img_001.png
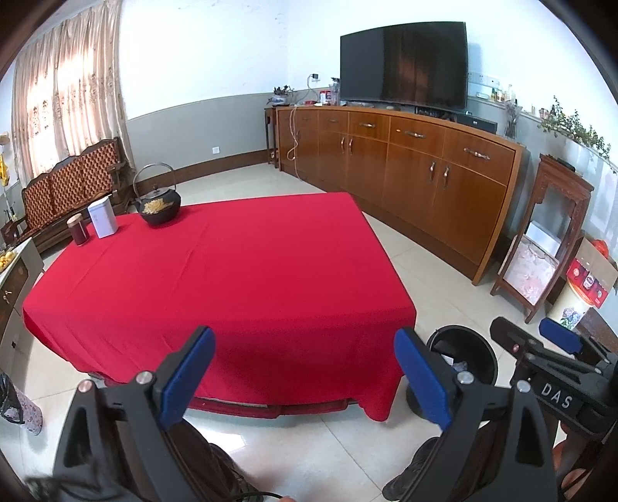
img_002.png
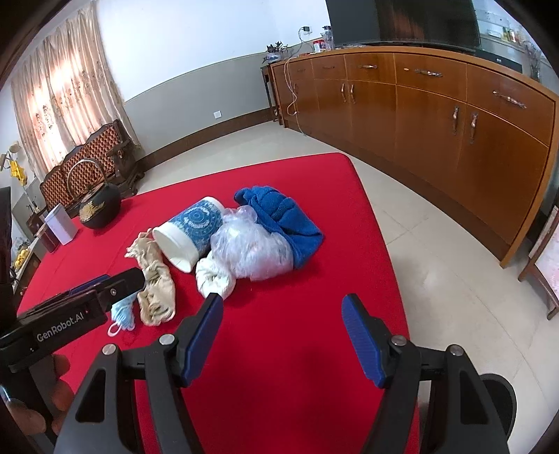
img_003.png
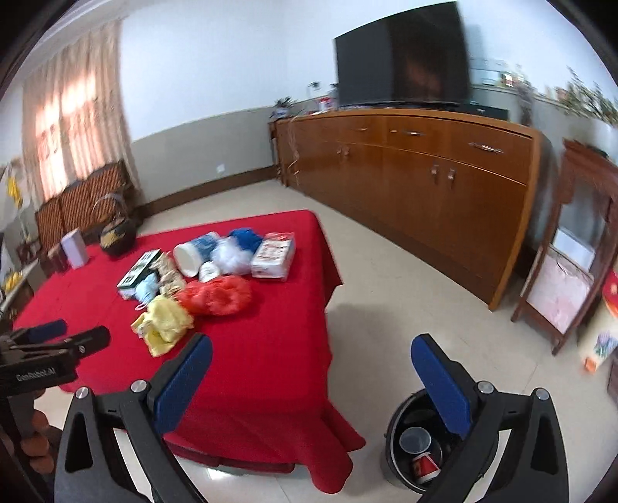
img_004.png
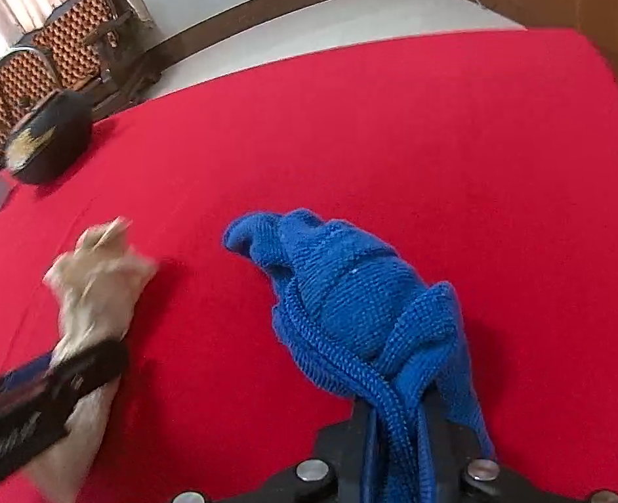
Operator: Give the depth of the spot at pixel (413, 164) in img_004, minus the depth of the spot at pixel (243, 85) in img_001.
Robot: -2.043 m.
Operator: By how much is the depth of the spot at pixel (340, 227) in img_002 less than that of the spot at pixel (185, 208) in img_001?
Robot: 0.476 m.
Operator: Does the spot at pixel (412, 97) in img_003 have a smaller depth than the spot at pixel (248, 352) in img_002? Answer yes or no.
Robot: No.
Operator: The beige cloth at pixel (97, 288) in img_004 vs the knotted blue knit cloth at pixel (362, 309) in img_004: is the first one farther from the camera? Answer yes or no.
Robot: Yes.
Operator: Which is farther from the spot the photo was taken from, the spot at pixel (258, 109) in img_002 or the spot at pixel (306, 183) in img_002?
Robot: The spot at pixel (258, 109) in img_002.
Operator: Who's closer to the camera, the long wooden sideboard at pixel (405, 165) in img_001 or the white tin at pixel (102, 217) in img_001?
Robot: The white tin.
